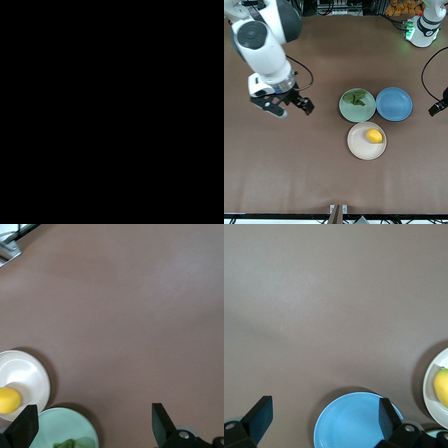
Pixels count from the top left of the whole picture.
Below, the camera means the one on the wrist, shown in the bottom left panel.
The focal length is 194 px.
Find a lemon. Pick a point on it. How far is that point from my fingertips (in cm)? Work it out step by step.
Where the fingertips would meet: at (96, 406), depth: about 16.4 cm
Lemon: at (5, 399), depth: about 47.7 cm
Ahead = object depth - fingertip depth = 47.7 - 16.4 = 31.3 cm
Right of the fingertips: about -24.6 cm
Down from the fingertips: about 9.9 cm
Distance = sqrt(ahead^2 + right^2 + down^2) = sqrt(31.3^2 + (-24.6)^2 + 9.9^2) = 41.0 cm
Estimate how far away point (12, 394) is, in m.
0.490
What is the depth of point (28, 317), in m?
0.528
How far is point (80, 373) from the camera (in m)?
0.523
